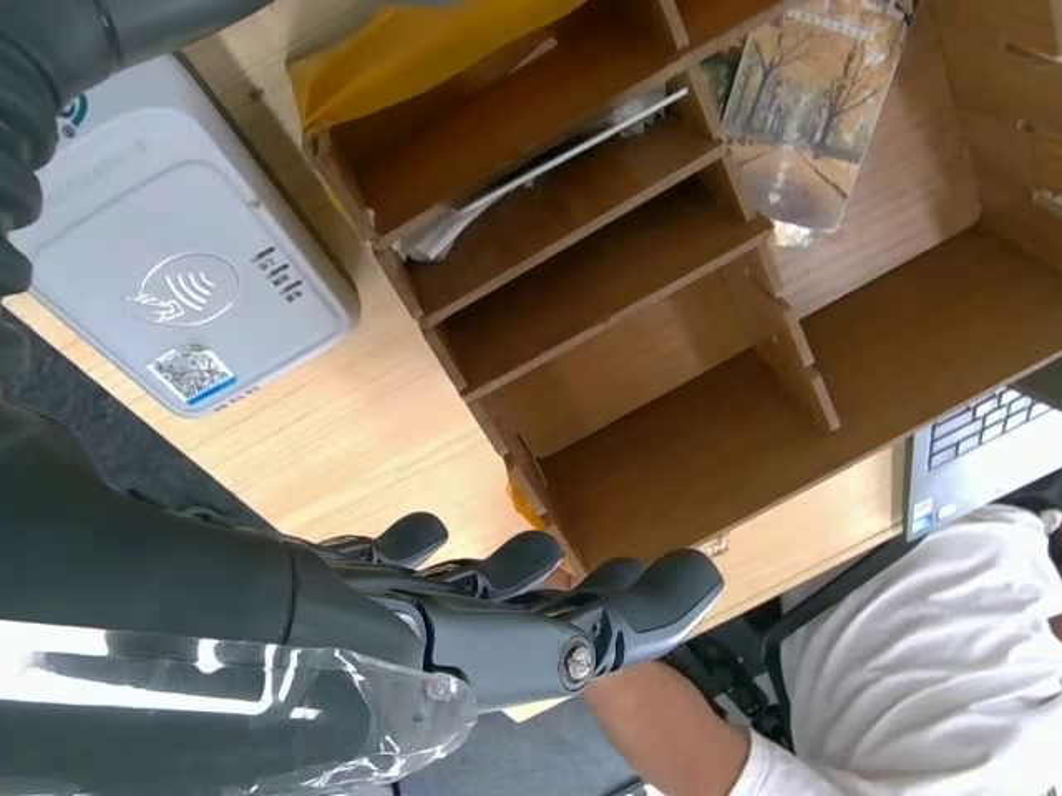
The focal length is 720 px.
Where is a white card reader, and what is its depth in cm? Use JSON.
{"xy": [186, 274], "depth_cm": 24.0}
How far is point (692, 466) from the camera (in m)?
0.25
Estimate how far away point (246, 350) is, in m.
0.27
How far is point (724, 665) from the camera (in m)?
1.80
